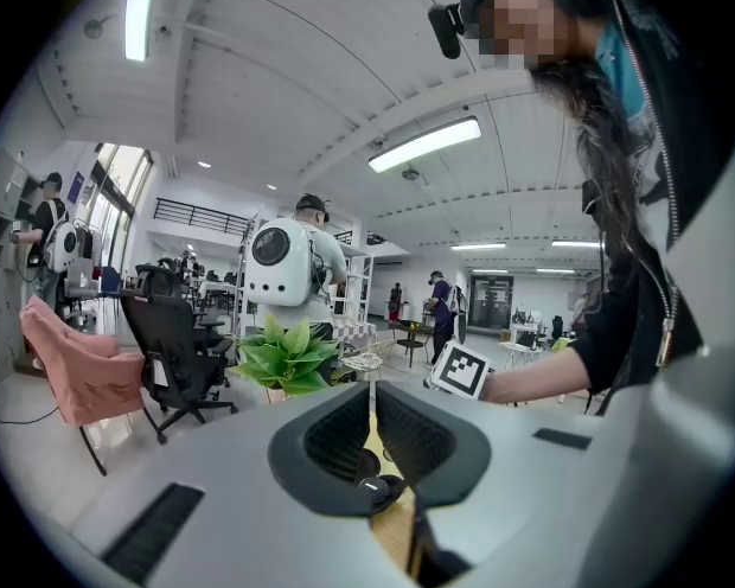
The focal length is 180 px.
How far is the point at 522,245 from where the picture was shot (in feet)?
12.049

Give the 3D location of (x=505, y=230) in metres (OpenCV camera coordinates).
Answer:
(3.079, -1.425, 3.311)

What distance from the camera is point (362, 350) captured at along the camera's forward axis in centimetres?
204.5

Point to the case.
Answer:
[383,491]

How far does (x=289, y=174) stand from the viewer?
2469 millimetres

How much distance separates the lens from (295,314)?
95.5 cm

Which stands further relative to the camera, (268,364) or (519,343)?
(519,343)

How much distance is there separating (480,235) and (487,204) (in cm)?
146.3

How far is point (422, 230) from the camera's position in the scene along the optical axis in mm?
4106

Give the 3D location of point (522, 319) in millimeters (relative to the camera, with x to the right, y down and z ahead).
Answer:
(4549, 741, 4293)

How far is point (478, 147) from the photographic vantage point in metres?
1.526

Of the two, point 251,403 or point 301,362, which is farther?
point 251,403

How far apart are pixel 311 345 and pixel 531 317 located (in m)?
6.451

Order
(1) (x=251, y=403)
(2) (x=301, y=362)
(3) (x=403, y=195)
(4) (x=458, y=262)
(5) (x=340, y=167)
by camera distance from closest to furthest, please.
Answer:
(2) (x=301, y=362) → (1) (x=251, y=403) → (5) (x=340, y=167) → (3) (x=403, y=195) → (4) (x=458, y=262)

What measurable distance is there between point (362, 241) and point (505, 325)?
478.1cm

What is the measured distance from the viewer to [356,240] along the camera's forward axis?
3541mm

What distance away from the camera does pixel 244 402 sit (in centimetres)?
130.2

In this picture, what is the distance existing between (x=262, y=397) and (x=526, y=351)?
290.5 centimetres
